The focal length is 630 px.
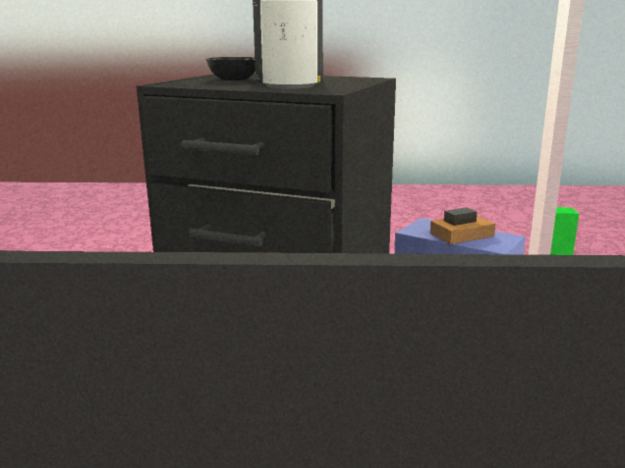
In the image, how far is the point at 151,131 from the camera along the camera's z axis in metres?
0.86

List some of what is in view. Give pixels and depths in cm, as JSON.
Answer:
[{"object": "bowl", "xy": [232, 67], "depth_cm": 90.6}, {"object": "jar", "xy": [289, 35], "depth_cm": 79.9}, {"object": "block", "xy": [460, 216], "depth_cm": 105.1}]

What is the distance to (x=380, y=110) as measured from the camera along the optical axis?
2.971 feet

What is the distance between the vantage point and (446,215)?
1065mm

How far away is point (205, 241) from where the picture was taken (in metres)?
0.88

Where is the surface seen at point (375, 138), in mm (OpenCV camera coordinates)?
(91, -137, 900)

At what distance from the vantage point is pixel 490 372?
0.39 meters

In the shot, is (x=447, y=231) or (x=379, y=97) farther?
(x=447, y=231)

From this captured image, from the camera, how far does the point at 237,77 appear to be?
0.92m

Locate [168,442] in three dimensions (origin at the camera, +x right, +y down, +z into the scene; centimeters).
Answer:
(-9.6, 14.0, 41.7)

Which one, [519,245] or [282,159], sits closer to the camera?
[282,159]

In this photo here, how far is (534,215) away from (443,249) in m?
1.83

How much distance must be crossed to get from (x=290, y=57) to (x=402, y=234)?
40.5cm

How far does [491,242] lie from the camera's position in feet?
3.42

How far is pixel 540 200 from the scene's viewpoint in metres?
2.62

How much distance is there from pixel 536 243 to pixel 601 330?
243.5cm

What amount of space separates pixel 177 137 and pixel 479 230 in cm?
52.0

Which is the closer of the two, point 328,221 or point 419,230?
point 328,221
